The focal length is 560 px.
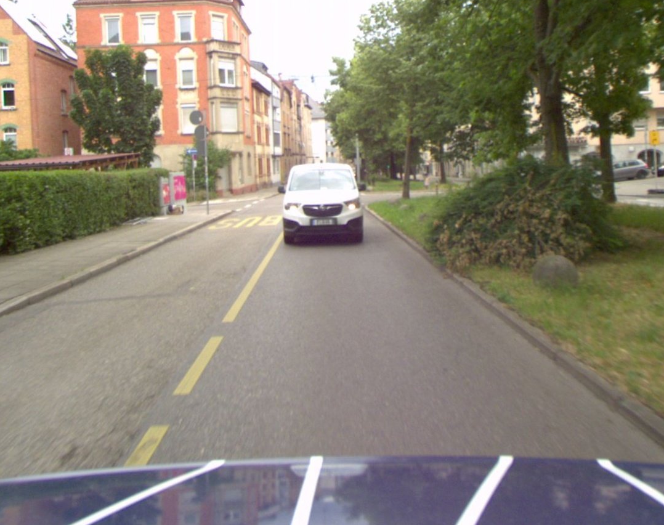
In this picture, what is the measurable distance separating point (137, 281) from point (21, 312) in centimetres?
234

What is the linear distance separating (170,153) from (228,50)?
27.3 feet

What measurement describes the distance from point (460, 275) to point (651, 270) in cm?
242

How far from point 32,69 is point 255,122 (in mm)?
19754

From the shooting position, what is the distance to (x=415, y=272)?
9117mm

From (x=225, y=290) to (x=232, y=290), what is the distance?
113 mm

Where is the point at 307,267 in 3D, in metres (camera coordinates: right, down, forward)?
(-0.44, 0.05, 9.95)

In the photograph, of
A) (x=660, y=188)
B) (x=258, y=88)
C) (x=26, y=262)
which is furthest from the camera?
(x=258, y=88)

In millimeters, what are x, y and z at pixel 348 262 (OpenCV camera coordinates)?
(293, -44, 10166)

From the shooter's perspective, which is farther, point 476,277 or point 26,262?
point 26,262

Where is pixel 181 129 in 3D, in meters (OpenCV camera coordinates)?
(-10.59, -9.31, 38.12)

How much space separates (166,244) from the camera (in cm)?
1427

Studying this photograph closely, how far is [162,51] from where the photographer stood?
3700cm

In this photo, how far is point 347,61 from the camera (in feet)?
128

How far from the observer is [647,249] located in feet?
28.9

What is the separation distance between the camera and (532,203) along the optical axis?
8.17 m

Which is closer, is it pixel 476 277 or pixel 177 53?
pixel 476 277

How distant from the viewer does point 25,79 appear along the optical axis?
36955mm

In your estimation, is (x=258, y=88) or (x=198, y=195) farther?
(x=258, y=88)

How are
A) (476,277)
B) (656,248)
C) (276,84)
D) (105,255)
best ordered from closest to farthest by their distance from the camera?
(476,277) < (656,248) < (105,255) < (276,84)

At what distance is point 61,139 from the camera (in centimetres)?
4129

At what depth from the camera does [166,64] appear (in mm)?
37156

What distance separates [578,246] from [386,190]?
93.6 feet
